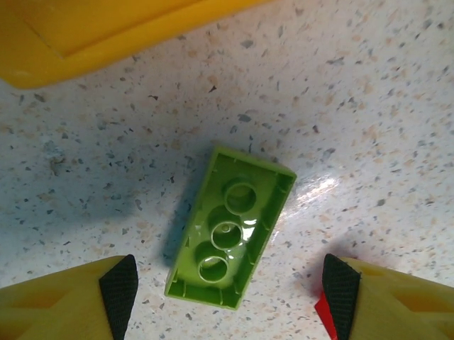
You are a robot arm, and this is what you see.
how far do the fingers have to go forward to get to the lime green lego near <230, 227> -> About 0.020 m
